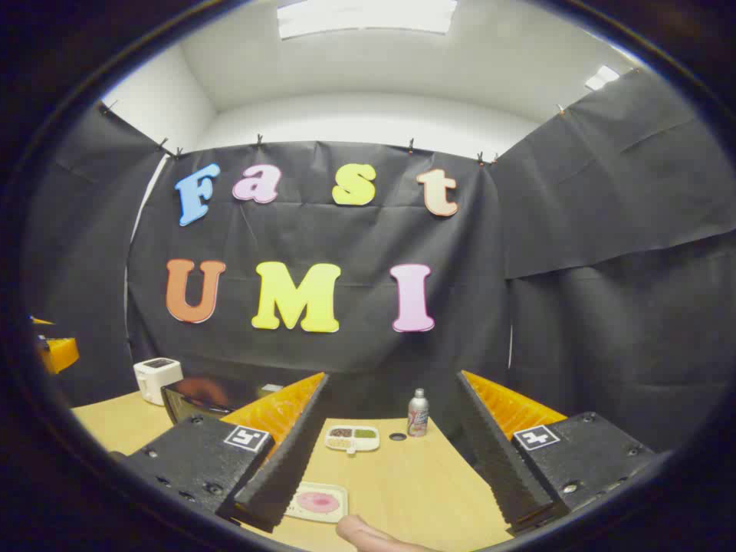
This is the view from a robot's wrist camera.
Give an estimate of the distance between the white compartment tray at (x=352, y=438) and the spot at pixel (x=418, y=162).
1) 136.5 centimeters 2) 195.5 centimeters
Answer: 1) 136.5 centimeters
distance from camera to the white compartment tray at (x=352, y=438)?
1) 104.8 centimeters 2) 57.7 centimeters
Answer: 2) 57.7 centimeters
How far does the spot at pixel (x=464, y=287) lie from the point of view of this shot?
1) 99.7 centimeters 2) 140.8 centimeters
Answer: 1) 99.7 centimeters
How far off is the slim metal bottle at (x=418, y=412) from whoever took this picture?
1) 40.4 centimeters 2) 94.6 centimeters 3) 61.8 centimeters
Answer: 3) 61.8 centimeters
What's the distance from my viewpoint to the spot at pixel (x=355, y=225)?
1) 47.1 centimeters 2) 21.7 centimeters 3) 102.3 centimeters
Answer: 3) 102.3 centimeters
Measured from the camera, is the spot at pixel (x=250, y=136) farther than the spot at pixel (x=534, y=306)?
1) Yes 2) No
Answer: 1) Yes
